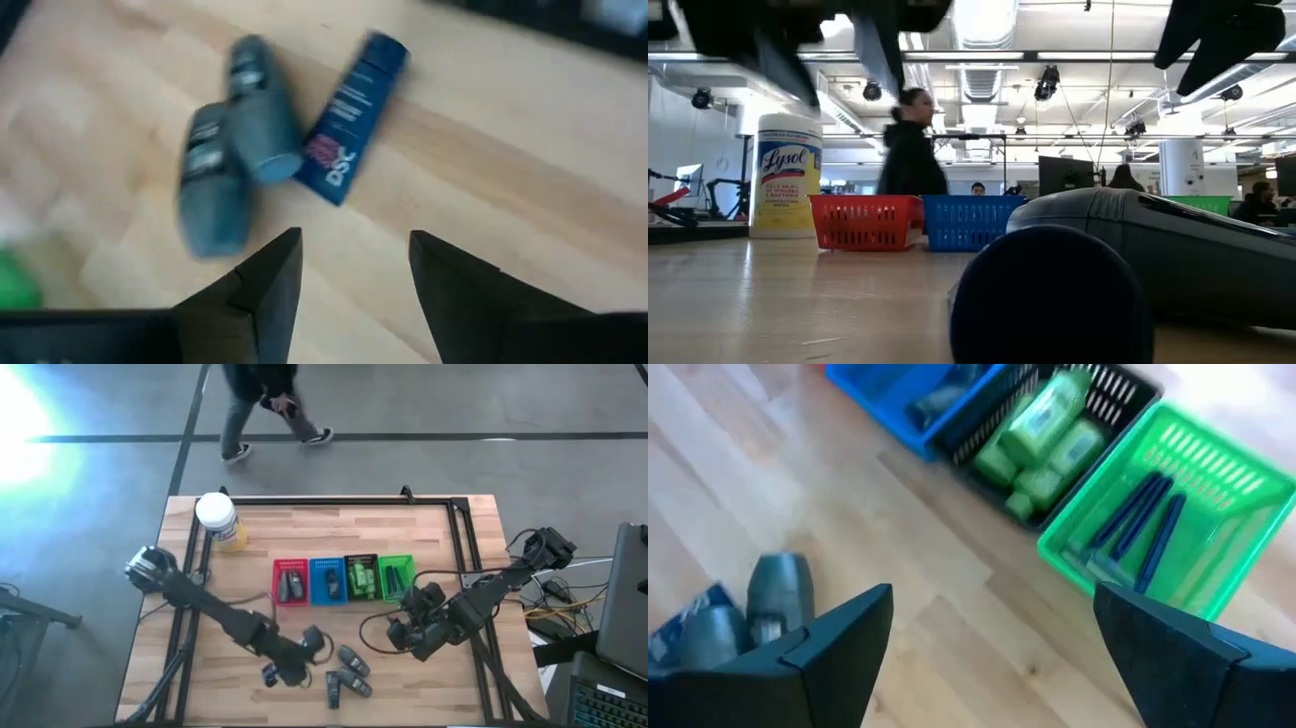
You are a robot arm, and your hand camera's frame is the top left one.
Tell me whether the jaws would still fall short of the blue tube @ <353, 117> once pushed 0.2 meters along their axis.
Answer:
No
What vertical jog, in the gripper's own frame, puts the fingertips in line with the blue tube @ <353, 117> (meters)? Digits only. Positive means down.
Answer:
-0.027
